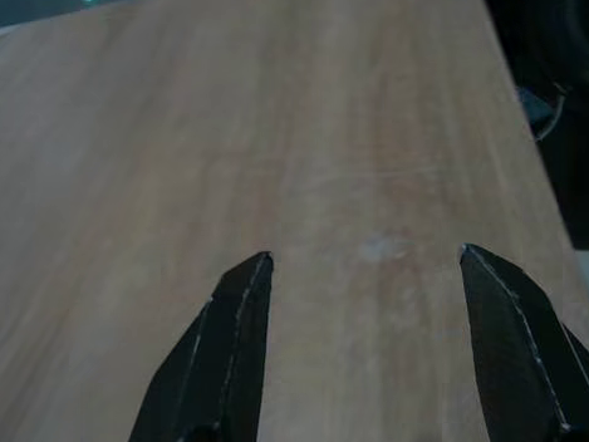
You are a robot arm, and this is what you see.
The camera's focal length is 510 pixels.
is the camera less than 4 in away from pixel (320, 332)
No
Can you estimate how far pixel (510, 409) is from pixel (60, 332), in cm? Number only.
22.7
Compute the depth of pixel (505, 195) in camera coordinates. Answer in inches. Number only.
9.2
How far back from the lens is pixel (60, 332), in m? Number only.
0.253
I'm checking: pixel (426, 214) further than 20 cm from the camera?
Yes
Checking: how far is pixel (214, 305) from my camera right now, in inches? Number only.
3.3
